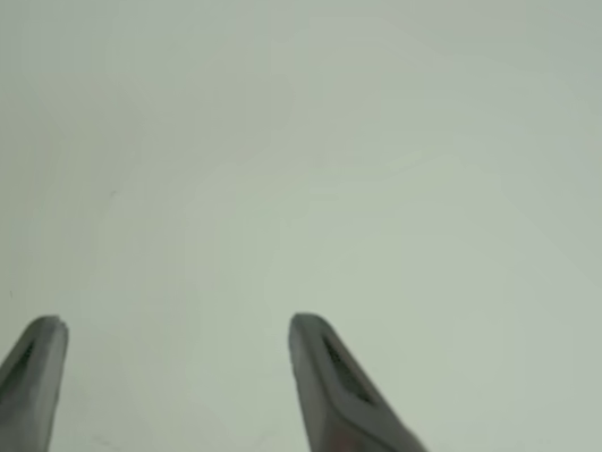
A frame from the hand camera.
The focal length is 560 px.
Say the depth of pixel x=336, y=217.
The camera is 68.6 cm from pixel x=336, y=217.
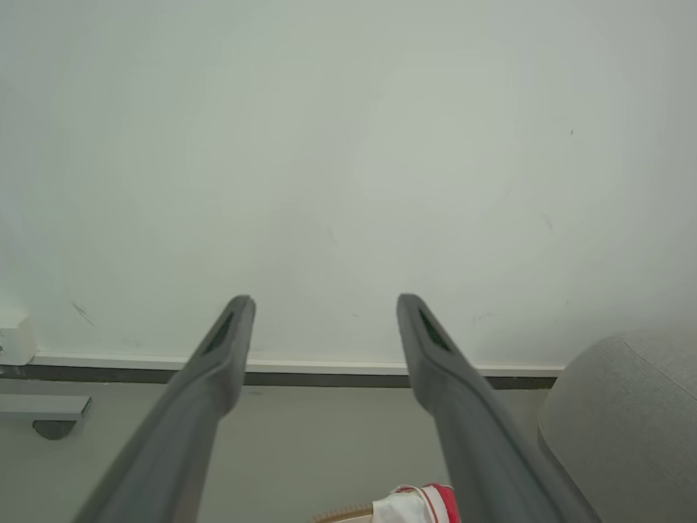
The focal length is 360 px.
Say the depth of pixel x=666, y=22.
The camera is 60.0 cm from pixel x=666, y=22.
